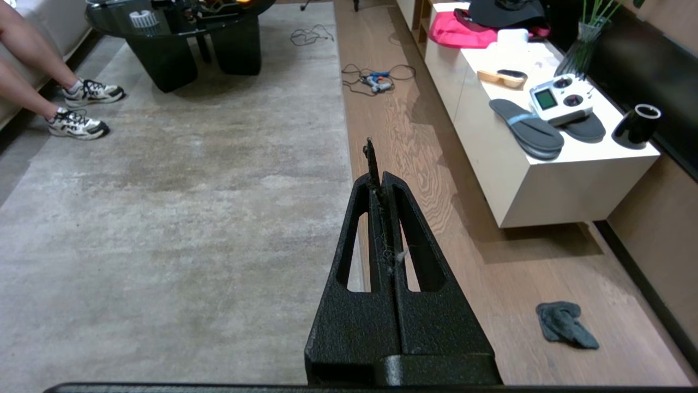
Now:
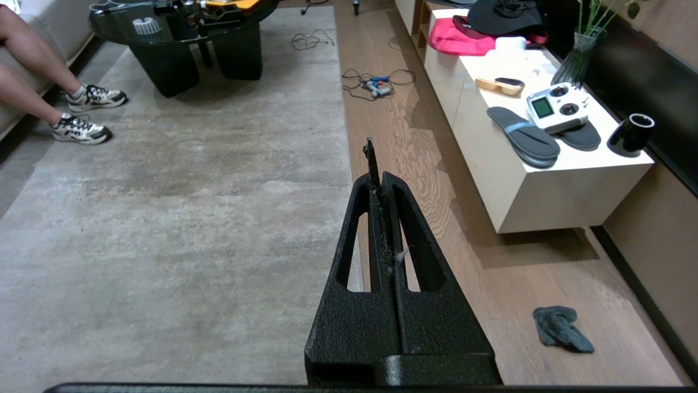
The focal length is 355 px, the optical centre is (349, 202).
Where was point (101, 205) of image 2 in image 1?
[97, 200]
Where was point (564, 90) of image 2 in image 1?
[568, 82]
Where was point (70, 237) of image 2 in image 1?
[65, 232]
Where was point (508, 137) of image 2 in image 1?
[511, 129]
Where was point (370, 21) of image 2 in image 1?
[370, 16]
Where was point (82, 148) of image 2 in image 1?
[78, 143]
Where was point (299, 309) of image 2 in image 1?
[298, 304]
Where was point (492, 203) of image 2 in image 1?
[494, 198]
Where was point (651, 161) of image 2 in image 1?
[657, 153]
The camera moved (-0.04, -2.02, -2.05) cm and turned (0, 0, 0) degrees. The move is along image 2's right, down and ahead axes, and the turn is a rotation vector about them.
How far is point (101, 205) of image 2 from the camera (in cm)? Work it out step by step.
Match in image 1: (97, 200)
Lens distortion: small
With the camera's turn undone = (97, 200) rotated by (0, 0, 0) degrees = (97, 200)
Shift in y = 200 - 205 = -5 px, too small to triangulate
Estimated depth: about 142.9 cm
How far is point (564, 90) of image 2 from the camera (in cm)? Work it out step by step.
Match in image 1: (568, 82)
Lens distortion: small
With the camera's turn undone = (568, 82) rotated by (0, 0, 0) degrees = (568, 82)
Shift in y = 82 - 90 = -8 px, too small to triangulate
Estimated depth: about 108.7 cm
